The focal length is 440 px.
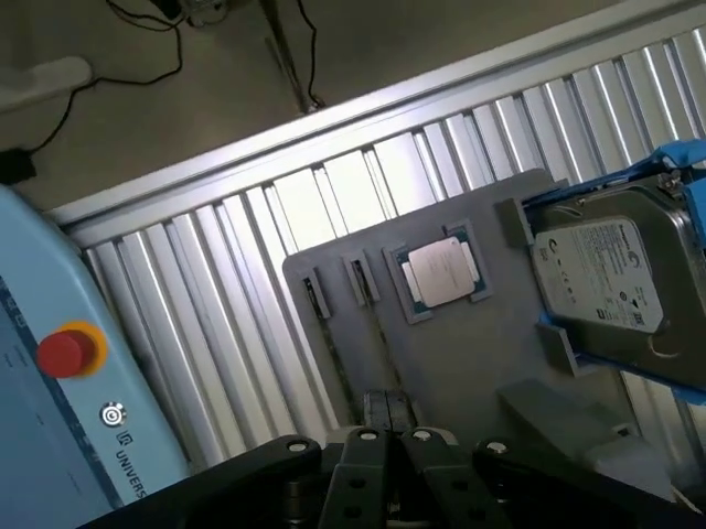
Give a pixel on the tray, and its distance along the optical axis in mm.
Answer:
[463, 353], 318 mm

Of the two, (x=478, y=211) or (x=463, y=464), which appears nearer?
(x=463, y=464)

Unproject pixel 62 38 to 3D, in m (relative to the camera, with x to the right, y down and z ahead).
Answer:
(-0.794, -0.635, 1.176)

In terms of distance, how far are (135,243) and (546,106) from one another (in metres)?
0.327

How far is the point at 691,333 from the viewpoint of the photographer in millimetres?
185

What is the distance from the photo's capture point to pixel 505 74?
327 mm

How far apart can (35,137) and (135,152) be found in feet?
0.923

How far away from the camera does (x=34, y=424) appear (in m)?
0.290

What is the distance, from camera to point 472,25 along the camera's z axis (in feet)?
3.729

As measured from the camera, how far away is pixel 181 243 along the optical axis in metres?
0.329

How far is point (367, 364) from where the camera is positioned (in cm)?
31.8

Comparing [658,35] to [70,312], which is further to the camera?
[658,35]

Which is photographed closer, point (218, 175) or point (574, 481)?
point (574, 481)

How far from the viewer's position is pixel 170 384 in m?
0.329

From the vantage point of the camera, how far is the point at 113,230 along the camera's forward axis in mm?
325

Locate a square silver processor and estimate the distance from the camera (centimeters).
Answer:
(439, 270), 30.4 centimeters

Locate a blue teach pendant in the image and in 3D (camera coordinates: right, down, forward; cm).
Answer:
(55, 364), at (-18.3, 5.8, 26.5)

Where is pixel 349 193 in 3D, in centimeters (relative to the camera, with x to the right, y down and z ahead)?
(-0.2, -5.7, 32.5)

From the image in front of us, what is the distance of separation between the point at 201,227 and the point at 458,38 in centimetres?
107.0

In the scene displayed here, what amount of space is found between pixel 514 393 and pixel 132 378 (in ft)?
0.855
